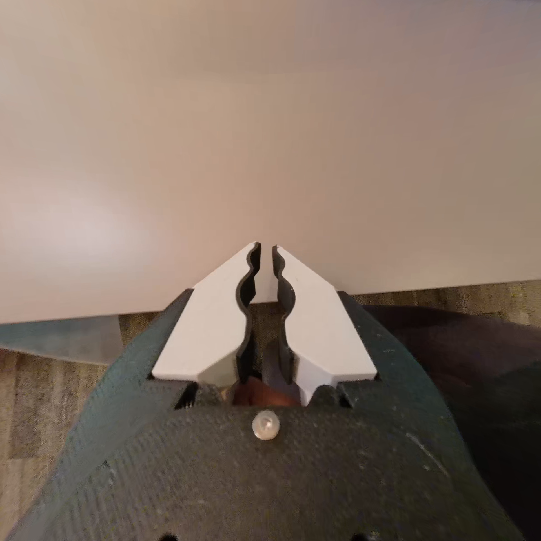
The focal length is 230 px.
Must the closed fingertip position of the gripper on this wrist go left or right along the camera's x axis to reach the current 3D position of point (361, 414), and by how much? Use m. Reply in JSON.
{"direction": "right", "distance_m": 0.022}

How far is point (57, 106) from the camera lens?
23.3 cm

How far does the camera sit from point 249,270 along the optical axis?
0.11 m

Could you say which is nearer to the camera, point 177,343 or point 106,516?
point 106,516

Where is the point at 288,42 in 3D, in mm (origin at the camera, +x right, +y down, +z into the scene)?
(19, -237, 236)

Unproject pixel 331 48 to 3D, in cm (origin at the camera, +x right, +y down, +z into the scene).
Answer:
(6.3, -22.8, 23.3)

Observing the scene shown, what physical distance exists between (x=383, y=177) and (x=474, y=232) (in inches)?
3.70

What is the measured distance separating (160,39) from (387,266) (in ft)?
1.08

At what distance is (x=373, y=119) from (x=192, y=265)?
0.22m

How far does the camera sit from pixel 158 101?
0.752 feet

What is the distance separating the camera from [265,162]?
21.7cm

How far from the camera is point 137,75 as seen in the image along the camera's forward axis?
235 millimetres

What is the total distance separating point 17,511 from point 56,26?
71.96 inches

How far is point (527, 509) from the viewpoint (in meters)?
0.14

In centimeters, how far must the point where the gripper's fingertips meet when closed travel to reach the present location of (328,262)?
7.3

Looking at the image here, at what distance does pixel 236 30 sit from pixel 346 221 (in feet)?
0.78

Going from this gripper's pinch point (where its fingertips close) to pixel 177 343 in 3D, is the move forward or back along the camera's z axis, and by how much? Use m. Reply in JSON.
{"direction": "back", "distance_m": 0.080}

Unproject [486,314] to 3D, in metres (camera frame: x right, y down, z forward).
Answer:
(1.036, 0.210, 1.087)

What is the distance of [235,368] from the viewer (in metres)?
0.07

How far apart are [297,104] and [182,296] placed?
228 millimetres

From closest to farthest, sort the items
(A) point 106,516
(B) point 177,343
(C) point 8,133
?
1. (A) point 106,516
2. (B) point 177,343
3. (C) point 8,133

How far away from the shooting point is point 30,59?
0.24m

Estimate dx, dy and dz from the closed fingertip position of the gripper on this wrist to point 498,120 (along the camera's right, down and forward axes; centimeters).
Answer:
(21.7, -12.8, 6.3)

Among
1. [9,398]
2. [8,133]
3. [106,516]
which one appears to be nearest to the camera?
[106,516]

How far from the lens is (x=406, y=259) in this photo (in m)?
0.20

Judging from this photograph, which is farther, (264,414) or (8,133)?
(8,133)

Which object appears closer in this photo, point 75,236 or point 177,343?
point 177,343
